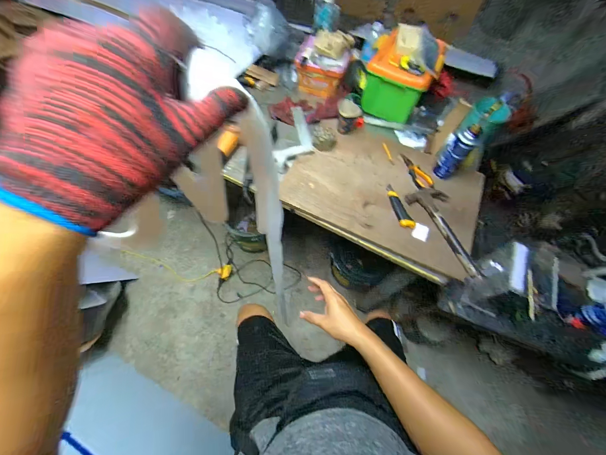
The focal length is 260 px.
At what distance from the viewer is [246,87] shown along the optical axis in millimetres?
1026

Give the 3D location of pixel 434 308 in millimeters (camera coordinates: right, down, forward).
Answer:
(557, 342, 1099)

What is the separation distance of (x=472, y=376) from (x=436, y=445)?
0.983 meters

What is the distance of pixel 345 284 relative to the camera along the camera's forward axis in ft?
4.515

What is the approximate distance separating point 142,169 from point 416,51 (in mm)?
1014

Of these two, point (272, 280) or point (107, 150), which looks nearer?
point (107, 150)

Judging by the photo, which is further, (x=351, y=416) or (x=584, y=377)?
(x=584, y=377)

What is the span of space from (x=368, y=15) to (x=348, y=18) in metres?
0.163

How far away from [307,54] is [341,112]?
0.943 feet

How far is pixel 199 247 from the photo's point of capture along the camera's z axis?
4.846ft

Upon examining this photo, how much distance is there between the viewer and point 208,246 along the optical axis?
1.477m

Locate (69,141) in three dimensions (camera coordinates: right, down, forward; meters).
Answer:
(-0.117, -0.043, 0.130)

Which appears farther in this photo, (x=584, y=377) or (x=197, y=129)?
(x=584, y=377)

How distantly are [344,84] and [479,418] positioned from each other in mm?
1587

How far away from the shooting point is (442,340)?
1184mm

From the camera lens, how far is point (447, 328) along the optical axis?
1127 millimetres

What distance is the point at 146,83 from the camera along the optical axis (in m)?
0.143

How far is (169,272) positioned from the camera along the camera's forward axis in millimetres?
1408

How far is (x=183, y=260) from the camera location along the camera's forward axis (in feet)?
4.725

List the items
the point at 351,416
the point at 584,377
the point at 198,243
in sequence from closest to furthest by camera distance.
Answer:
the point at 351,416
the point at 584,377
the point at 198,243

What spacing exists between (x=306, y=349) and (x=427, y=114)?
1.214 metres

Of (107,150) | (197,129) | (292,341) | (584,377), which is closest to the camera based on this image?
(107,150)

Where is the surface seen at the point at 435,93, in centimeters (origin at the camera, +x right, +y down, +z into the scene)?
(53.0, -53.6, 103.6)
